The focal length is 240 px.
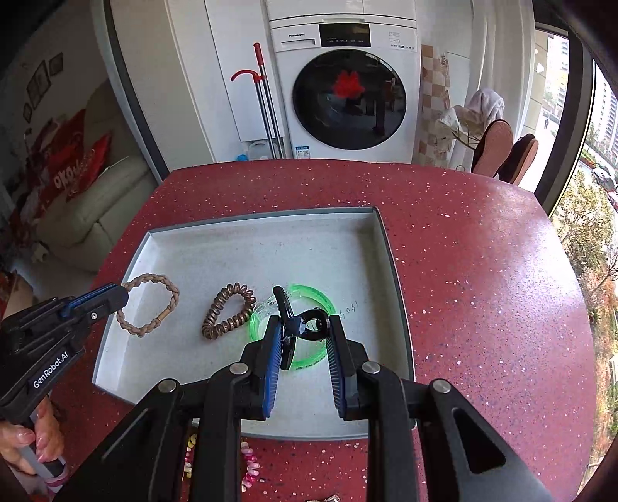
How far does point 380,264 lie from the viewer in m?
0.222

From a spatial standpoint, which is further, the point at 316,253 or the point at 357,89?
the point at 357,89

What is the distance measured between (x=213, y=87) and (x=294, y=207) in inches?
35.03

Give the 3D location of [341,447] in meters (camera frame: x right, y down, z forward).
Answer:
(0.029, 0.140, 0.139)

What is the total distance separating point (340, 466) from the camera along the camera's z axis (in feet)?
0.424

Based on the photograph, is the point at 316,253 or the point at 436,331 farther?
the point at 316,253

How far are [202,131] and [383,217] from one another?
2.668 ft

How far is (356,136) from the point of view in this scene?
38.15 inches

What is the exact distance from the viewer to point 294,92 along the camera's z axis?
0.835 metres

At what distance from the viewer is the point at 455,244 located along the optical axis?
0.238m

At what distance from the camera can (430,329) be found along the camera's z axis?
0.613ft

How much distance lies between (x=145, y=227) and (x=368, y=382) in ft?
1.344

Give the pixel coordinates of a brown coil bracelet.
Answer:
[228,313]

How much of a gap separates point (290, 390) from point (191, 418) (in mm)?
119

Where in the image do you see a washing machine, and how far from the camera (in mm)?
(348, 93), 796 mm

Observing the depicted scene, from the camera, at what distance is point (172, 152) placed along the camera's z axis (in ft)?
2.722

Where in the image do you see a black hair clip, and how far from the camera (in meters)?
(294, 321), 0.116 meters

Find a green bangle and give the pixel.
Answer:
(313,294)

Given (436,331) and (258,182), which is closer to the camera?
(436,331)

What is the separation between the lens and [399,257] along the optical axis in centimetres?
23.8

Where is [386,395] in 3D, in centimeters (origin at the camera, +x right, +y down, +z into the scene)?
(2.6, 4.1, 6.3)

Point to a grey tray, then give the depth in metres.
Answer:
[386,247], 0.206 metres

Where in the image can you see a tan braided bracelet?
[155,305]
